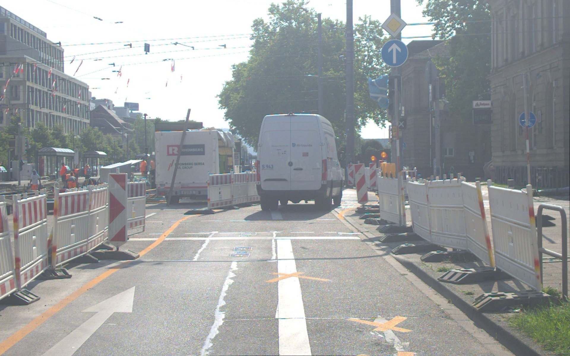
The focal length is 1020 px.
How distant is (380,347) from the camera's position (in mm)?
7989

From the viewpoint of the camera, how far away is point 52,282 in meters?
12.0

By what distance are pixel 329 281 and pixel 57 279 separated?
3.28 meters

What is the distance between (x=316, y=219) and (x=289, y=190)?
11.5ft

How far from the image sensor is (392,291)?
1125 centimetres

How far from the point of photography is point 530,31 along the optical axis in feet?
157

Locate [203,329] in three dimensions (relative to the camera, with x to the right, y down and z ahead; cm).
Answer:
(-70, 136, 901)

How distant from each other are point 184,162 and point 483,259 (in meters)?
20.6

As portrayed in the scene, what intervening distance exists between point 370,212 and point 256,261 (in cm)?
1154

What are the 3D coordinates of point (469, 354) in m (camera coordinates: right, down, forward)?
(1.45, 1.39, 7.89)

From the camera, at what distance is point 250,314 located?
9.55 metres

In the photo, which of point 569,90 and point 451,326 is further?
point 569,90

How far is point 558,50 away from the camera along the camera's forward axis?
42.8 metres

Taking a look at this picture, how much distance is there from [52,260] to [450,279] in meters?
4.80

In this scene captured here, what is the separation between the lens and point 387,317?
31.3 feet

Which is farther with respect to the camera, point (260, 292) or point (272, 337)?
point (260, 292)

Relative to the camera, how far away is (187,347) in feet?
26.5

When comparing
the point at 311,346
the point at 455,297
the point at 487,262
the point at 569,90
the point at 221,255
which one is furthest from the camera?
the point at 569,90

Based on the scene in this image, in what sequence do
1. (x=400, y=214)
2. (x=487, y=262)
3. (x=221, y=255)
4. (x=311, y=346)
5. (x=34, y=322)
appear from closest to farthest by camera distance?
(x=311, y=346) → (x=34, y=322) → (x=487, y=262) → (x=221, y=255) → (x=400, y=214)

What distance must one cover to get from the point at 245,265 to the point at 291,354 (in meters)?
6.20

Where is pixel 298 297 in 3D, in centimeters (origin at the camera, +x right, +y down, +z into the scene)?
(16, 129, 1072)

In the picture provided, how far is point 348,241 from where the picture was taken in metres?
17.9

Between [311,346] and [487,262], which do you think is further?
[487,262]
